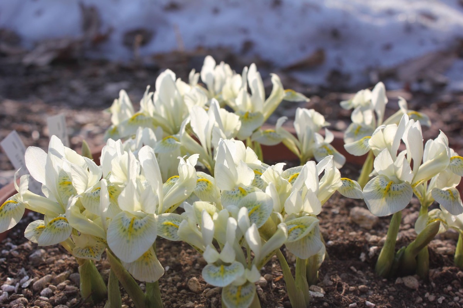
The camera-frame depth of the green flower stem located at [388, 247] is 304 mm.
